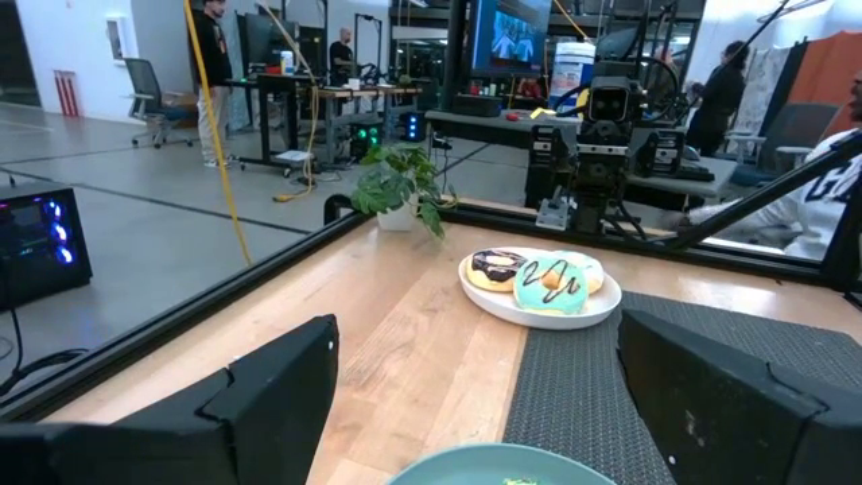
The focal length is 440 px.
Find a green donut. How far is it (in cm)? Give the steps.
Location: (558, 295)
Edges: (515, 286), (587, 286)
Apparent span = 587 − 515 = 72 px
Real span ≈ 7.9 cm
Distance from the camera = focal length × real span / apparent span = 440 × 7.9 / 72 = 48.3 cm
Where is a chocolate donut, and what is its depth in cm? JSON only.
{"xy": [494, 264], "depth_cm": 54.0}
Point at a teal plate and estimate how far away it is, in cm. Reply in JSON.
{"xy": [477, 464], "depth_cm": 28.7}
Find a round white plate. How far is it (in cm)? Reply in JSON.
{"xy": [499, 303], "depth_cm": 47.1}
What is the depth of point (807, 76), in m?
3.48
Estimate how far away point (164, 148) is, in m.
4.93
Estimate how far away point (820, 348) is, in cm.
47.8
